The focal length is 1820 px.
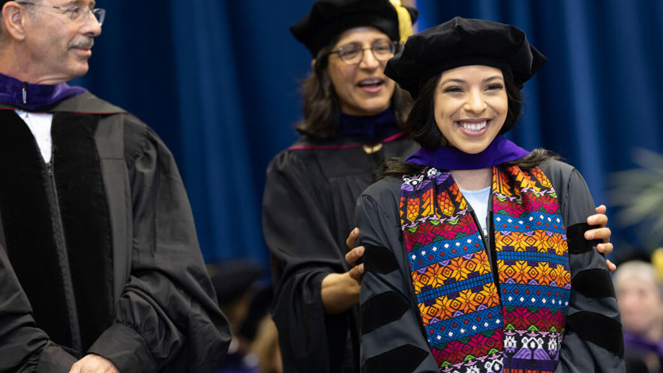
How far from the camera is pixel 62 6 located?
583cm

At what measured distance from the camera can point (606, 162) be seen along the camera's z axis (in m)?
15.0

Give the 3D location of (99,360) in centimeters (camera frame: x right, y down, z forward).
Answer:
(-65, 49, 511)

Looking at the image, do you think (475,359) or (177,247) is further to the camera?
(177,247)

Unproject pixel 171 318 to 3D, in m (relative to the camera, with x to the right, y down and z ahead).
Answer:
(-0.48, 0.40, 5.45)

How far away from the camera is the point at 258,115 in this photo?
13.1 m

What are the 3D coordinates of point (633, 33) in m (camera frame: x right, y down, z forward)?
(2.44, -1.24, 14.67)

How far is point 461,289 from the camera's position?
4628mm

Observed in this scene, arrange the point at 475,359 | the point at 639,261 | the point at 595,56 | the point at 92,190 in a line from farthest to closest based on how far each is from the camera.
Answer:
the point at 595,56, the point at 639,261, the point at 92,190, the point at 475,359

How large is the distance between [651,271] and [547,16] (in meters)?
3.88

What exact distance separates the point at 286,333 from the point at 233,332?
5004 millimetres

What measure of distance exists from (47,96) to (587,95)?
8.78 m

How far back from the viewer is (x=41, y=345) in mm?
5092

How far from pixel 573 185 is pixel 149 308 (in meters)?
1.31

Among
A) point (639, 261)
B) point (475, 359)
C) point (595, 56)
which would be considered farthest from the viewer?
point (595, 56)

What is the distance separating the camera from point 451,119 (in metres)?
4.80

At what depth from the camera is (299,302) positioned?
5963 millimetres

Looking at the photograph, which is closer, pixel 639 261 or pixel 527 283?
pixel 527 283

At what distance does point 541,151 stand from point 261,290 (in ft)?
20.2

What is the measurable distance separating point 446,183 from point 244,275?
19.9 ft

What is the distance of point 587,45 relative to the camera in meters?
14.4

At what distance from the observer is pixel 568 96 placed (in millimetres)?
14004

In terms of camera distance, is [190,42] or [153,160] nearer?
[153,160]
